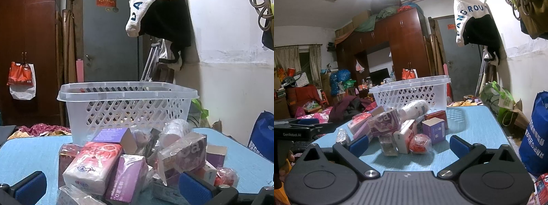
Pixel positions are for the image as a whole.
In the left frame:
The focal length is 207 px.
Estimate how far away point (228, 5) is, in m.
0.851
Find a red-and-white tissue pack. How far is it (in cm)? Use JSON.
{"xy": [92, 164], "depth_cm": 25.1}
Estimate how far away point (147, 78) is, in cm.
197.6
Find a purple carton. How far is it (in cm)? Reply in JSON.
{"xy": [126, 181], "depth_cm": 23.7}
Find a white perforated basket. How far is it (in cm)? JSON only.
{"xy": [128, 107], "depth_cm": 37.9}
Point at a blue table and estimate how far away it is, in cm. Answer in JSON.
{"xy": [24, 159], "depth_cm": 38.4}
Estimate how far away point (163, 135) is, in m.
0.328
